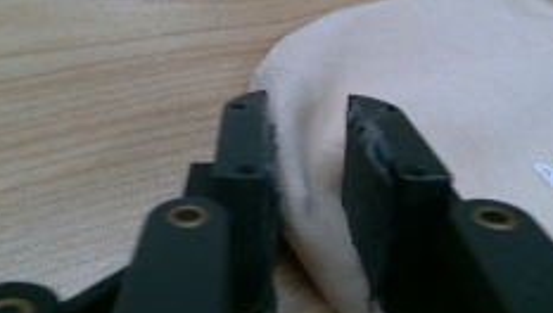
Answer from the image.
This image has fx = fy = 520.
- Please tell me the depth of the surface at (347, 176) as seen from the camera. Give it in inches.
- ~3.6 inches
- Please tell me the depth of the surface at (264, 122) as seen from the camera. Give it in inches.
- ~3.5 inches
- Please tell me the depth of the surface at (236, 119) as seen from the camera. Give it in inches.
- ~3.5 inches
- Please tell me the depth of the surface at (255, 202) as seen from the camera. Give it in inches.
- ~2.9 inches
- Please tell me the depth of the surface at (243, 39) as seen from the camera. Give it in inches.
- ~5.1 inches
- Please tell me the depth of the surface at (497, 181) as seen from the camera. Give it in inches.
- ~4.2 inches
